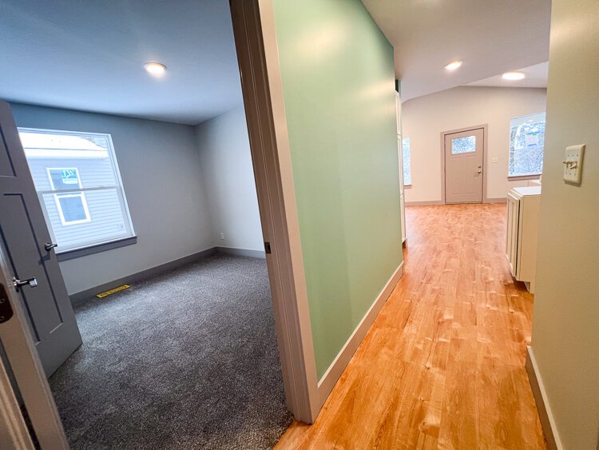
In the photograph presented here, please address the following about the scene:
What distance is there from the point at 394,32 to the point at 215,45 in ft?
5.22

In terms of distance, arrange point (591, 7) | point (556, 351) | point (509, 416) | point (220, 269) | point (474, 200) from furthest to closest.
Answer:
1. point (474, 200)
2. point (220, 269)
3. point (509, 416)
4. point (556, 351)
5. point (591, 7)

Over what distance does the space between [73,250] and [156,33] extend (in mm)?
2760

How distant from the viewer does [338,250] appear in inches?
56.9

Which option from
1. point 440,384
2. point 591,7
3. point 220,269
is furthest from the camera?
point 220,269

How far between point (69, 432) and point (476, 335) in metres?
2.46

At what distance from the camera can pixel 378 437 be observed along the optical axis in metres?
1.08

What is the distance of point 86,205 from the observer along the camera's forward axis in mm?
3242

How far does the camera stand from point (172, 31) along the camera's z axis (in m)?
1.78

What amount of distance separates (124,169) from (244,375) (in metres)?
3.40

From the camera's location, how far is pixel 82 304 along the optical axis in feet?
9.83

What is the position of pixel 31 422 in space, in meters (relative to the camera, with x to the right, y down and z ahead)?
(-0.55, 0.41, 0.50)

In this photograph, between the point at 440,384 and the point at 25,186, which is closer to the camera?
the point at 440,384

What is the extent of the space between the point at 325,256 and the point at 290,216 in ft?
1.32

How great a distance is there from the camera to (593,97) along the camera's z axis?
68 centimetres

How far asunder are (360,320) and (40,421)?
157cm

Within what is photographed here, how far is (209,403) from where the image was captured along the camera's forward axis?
1362 millimetres

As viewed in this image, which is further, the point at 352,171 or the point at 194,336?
the point at 194,336

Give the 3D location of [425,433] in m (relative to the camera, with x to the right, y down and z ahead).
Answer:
(0.56, 0.92, 1.08)

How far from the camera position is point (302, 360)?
1125 mm

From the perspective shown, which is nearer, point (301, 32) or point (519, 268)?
point (301, 32)

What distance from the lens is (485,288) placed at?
2248 millimetres

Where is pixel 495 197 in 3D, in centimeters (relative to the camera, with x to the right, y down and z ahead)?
(503, -72, 626)
